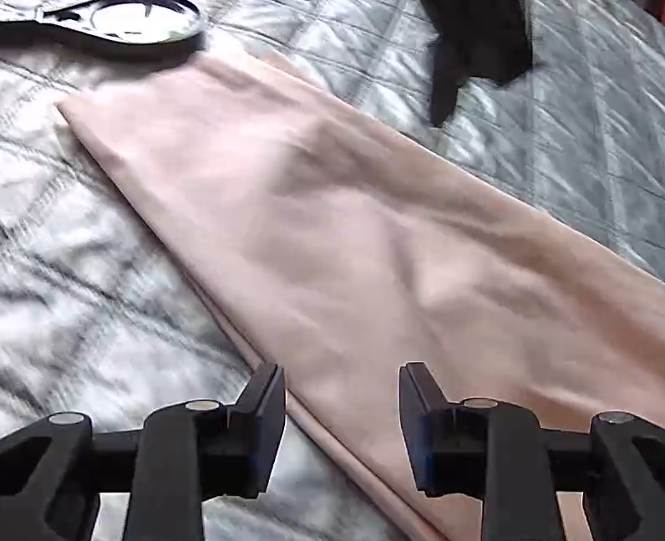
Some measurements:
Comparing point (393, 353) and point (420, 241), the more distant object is point (420, 241).
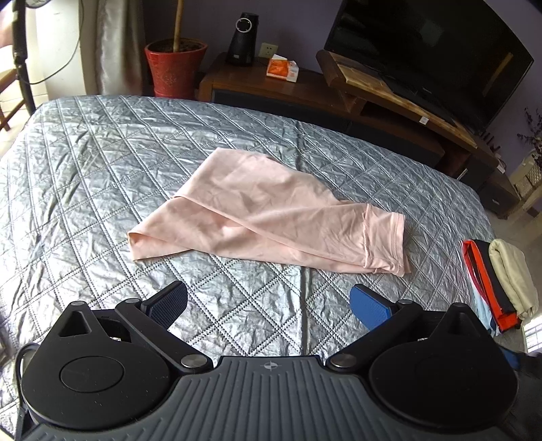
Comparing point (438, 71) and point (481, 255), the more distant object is point (438, 71).
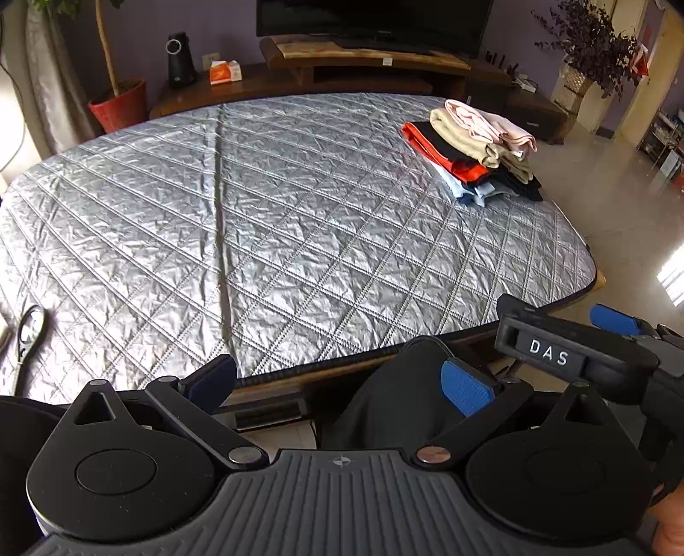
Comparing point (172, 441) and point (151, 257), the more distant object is point (151, 257).
